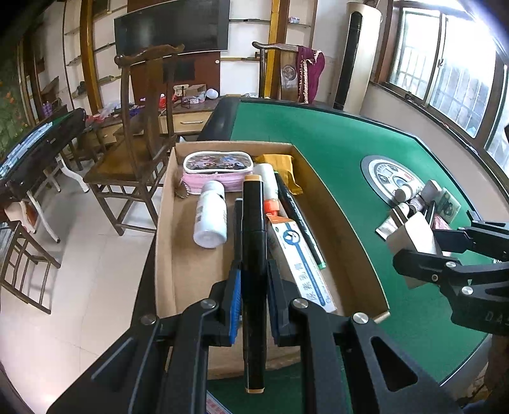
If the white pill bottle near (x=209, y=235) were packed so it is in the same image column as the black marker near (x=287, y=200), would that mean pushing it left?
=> no
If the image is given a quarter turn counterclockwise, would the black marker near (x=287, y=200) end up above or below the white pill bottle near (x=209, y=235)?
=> above
